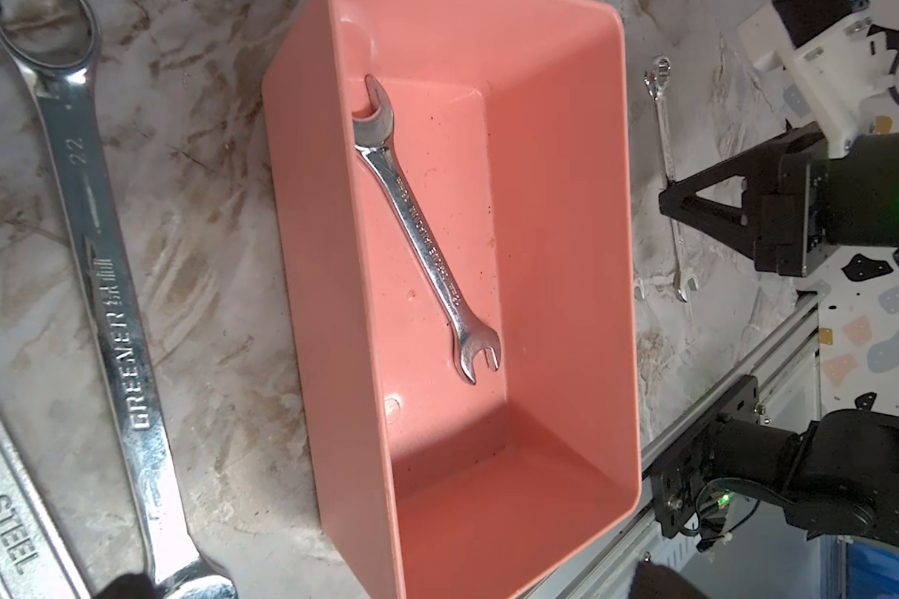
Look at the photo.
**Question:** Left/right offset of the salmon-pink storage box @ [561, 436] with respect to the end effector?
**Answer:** right by 98 millimetres

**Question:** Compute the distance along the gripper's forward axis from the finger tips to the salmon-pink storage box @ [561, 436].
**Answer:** about 168 millimetres

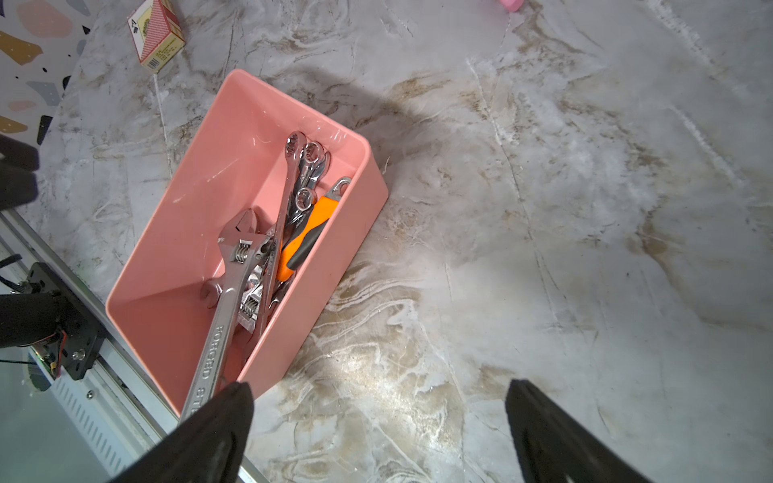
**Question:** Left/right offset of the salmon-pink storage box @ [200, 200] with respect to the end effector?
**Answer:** left by 175 millimetres

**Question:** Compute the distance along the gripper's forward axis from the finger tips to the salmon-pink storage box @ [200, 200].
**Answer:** about 184 millimetres

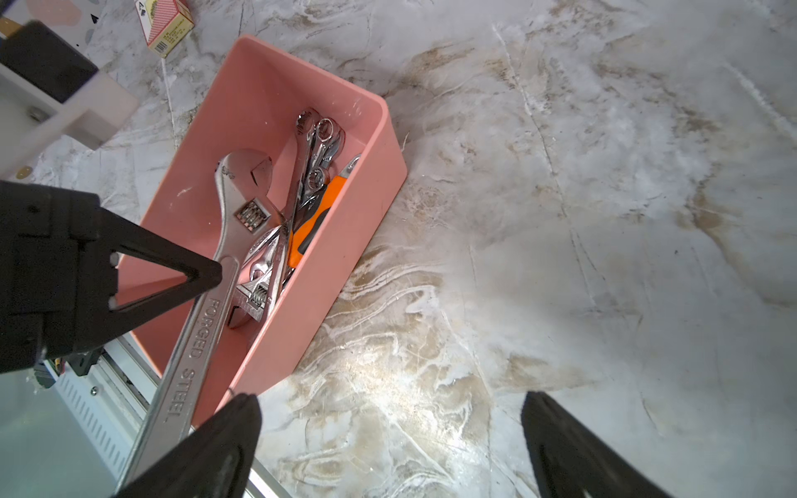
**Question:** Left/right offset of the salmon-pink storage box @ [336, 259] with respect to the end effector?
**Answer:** left by 44 millimetres

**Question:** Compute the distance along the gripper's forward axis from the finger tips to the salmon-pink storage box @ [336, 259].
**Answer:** about 122 millimetres

